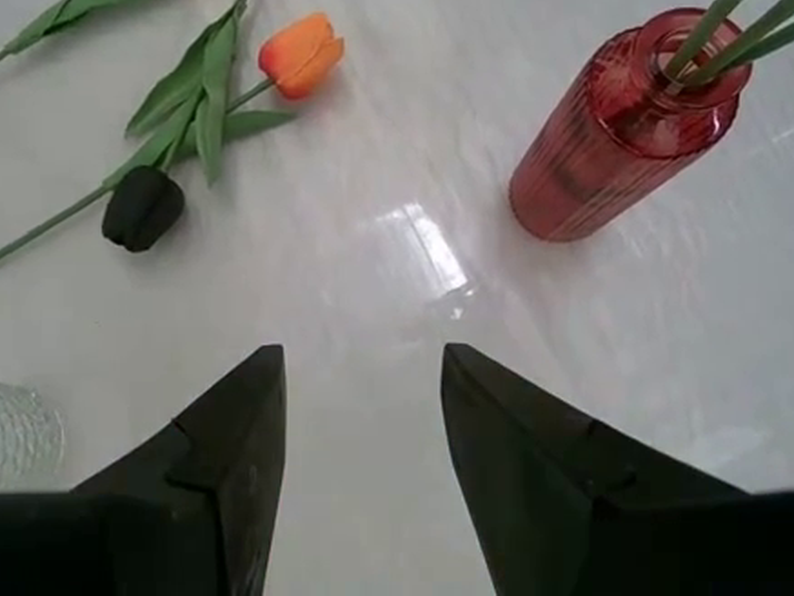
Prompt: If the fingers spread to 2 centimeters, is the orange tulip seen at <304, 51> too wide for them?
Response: yes

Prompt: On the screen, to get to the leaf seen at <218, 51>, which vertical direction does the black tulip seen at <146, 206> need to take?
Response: up

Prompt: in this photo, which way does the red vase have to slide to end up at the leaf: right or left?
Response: left

